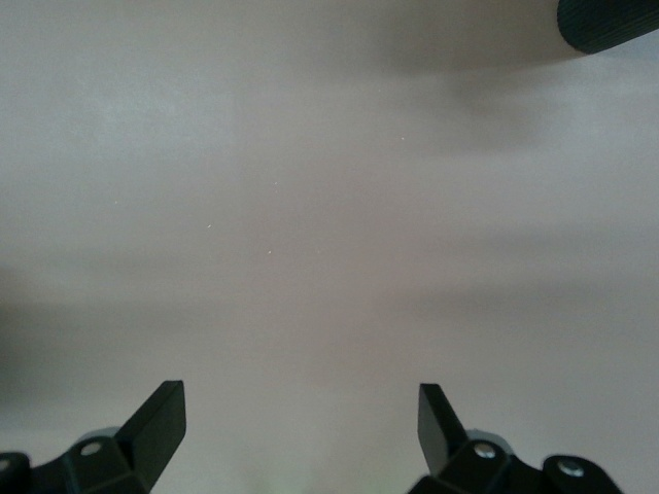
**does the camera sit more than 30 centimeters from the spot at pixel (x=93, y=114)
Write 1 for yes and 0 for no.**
1

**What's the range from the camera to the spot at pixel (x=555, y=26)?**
48 centimeters

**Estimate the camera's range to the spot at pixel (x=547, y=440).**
61 centimeters

